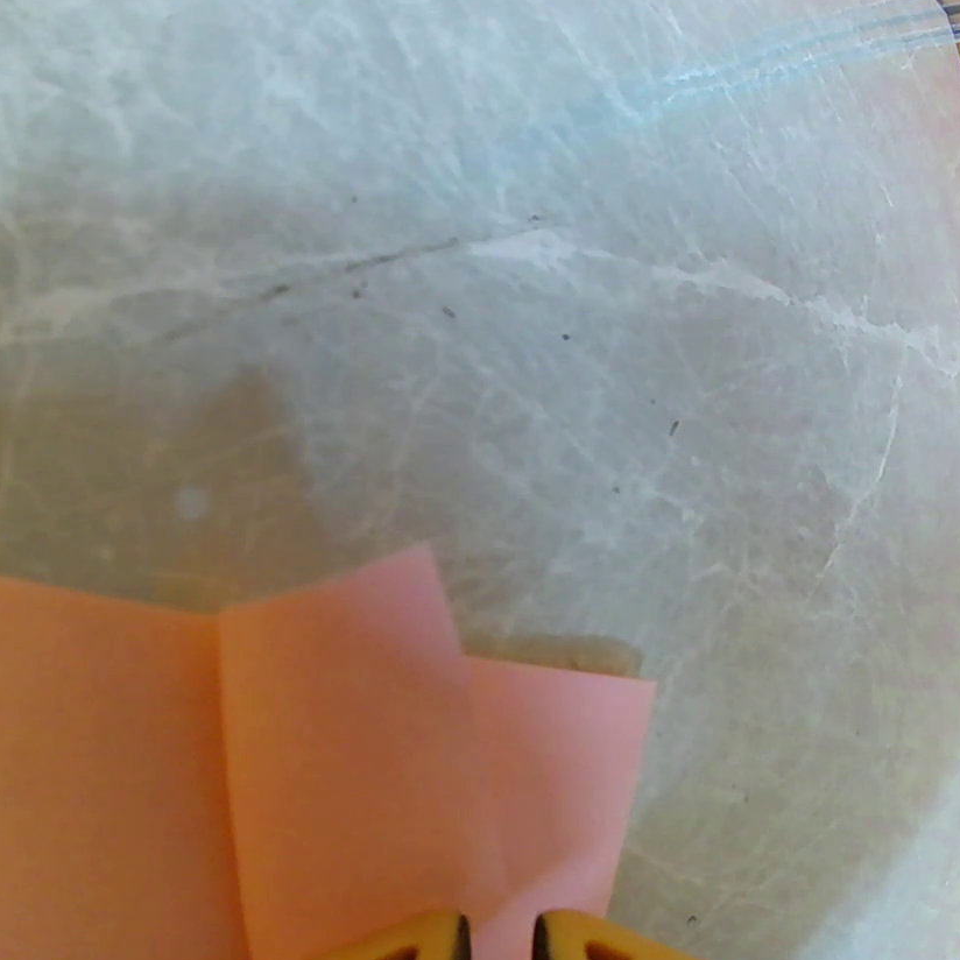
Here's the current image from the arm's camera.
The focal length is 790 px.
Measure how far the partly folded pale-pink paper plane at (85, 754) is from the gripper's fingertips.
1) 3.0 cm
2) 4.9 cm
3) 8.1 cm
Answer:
2) 4.9 cm
